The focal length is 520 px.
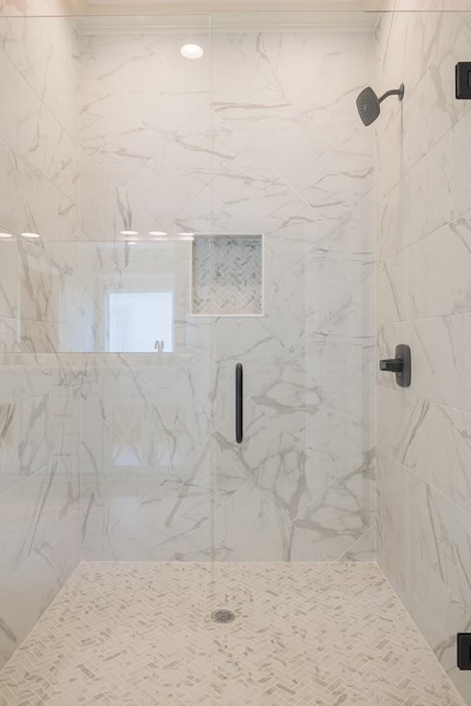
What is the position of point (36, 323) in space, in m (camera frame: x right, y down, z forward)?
(-0.67, -0.10, 1.73)

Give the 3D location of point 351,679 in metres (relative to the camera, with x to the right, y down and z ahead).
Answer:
(0.34, 0.94, 1.52)

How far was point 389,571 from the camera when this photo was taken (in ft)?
5.49

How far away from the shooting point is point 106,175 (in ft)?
5.88

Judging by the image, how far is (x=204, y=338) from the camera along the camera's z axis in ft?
5.61

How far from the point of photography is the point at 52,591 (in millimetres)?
1866

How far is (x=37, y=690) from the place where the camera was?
1.54 metres

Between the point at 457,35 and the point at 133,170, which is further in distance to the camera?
the point at 133,170

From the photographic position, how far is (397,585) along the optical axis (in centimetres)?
166

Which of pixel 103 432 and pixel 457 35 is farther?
pixel 103 432

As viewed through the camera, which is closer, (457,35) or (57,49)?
(457,35)

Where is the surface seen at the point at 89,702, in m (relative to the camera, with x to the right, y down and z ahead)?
(-0.41, 0.99, 1.48)

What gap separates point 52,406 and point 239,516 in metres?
0.79

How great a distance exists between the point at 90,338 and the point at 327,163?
948mm

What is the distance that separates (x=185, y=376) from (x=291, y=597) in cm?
80

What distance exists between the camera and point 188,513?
1.83m

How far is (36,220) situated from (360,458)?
1.31 m

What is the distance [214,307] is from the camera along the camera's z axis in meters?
1.69

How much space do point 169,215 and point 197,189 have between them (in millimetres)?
129

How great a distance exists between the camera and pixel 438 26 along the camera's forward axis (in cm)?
148

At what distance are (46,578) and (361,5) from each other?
2.77 meters
